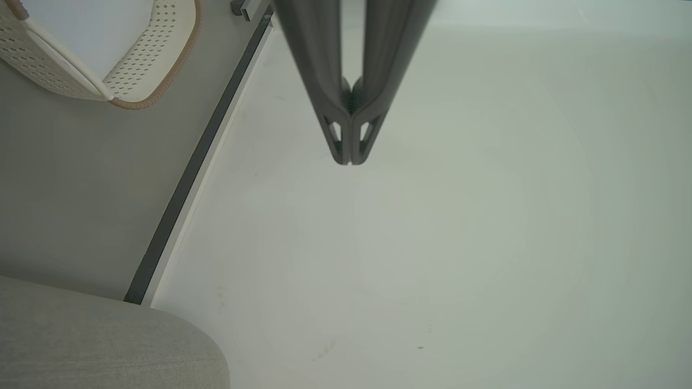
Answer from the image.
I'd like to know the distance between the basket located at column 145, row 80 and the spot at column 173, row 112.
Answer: 247 millimeters
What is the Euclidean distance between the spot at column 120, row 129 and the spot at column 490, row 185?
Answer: 795 millimeters
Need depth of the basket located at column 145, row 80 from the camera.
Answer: 409 millimeters
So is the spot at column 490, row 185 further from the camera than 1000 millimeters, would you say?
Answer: no
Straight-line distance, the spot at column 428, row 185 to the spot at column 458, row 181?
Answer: 72 millimeters
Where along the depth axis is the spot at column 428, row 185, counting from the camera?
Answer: 613 millimeters
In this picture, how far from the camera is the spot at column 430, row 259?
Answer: 527 millimeters
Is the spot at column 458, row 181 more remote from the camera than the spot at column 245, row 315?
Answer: yes
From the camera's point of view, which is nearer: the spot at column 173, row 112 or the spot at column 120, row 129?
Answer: the spot at column 120, row 129
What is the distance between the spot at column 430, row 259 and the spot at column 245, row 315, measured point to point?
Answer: 376 millimeters
